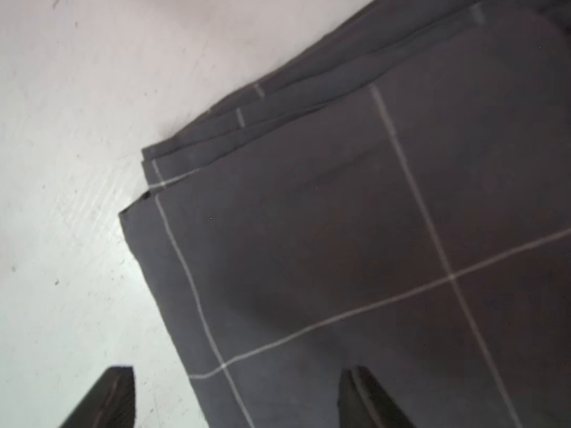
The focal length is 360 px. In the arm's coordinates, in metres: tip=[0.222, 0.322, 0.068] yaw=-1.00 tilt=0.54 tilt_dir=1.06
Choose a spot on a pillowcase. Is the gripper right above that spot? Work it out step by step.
Pillowcase: at (439, 254)
Going straight down, the gripper lands at: (284, 320)
Gap right in the image ≈ 0.058 m
Gap up in the image ≈ 0.028 m
Image right, in the arm's axes = (cos(yaw), sin(yaw)) = (cos(-1.00), sin(-1.00)) = (0.540, -0.841)
Image up, in the arm's axes = (-sin(yaw), cos(yaw)) = (0.841, 0.540)
Move = gap right × image right + gap up × image up = 0.058 × (0.540, -0.841) + 0.028 × (0.841, 0.540) = (0.055, -0.034) m
Target = tip + move = (0.222, 0.322) + (0.055, -0.034) = (0.277, 0.288) m
Distance to move = √(0.055² + (-0.034)²) = 0.065 m
Lined up (within 0.02 m)? 0.065 ≥ 0.02, so no
